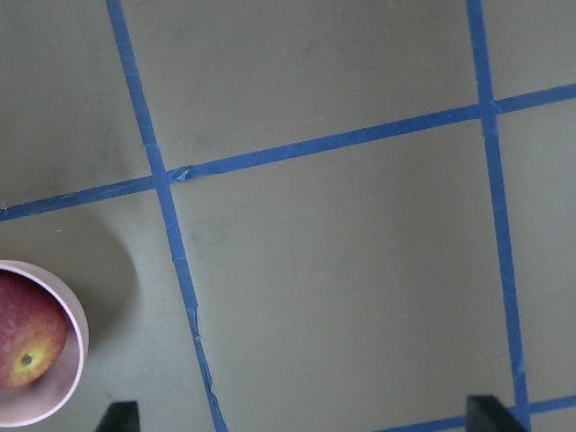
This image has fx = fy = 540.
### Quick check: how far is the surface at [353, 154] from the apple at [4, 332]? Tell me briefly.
approx 26.2 cm

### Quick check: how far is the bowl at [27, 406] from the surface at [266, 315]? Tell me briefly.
approx 18.2 cm

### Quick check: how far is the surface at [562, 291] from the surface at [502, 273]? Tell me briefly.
approx 4.8 cm

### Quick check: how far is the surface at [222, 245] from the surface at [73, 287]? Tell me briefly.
approx 11.9 cm

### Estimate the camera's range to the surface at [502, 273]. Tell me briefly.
About 40.5 cm.

